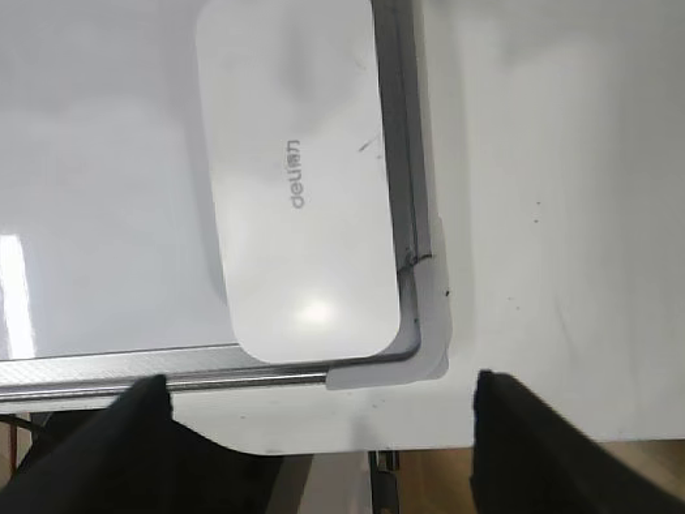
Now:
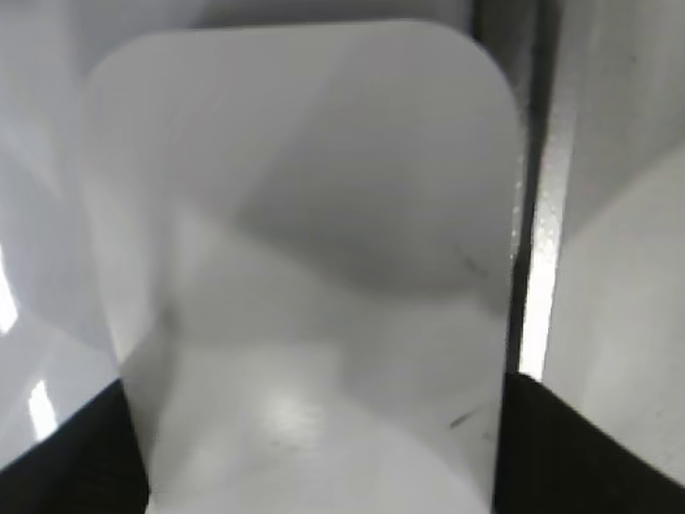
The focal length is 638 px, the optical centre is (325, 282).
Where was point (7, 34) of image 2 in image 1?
[169, 28]
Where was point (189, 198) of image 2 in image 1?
[244, 49]
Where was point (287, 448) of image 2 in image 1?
[286, 176]
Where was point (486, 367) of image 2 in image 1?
[379, 122]
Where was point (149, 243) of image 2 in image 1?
[226, 71]
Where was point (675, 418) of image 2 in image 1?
[534, 243]
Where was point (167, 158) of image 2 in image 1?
[236, 33]
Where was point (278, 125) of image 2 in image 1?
[280, 15]
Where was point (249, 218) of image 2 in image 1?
[269, 56]
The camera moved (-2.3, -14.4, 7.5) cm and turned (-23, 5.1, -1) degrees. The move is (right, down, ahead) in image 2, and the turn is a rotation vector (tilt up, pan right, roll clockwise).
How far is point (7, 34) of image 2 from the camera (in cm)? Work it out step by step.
Match in image 1: (169, 28)
Lens distortion: small
Without the rotation = (169, 28) rotated by (23, -5.1, 1) degrees = (55, -371)
Shift in y = -371 - 34 = -405 px
Pixels from centre = -371 - 282 = -653 px
Depth = (focal length * move down - pixels from centre * move ahead) / shift = (638 * (-14.4) - (-653) * 7.5) / (-405) = (-9187.2 - (-4897.5)) / (-405) = -4289.7 / (-405) = 10.6 cm
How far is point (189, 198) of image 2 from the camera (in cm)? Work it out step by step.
Match in image 1: (244, 49)
Lens distortion: small
Without the rotation = (244, 49) rotated by (23, -5.1, 1) degrees = (160, -326)
Shift in y = -326 - 198 = -524 px
Pixels from centre = -326 - 282 = -608 px
Depth = (focal length * move down - pixels from centre * move ahead) / shift = (638 * (-14.4) - (-608) * 7.5) / (-524) = (-9187.2 - (-4560)) / (-524) = -4627.2 / (-524) = 8.8 cm
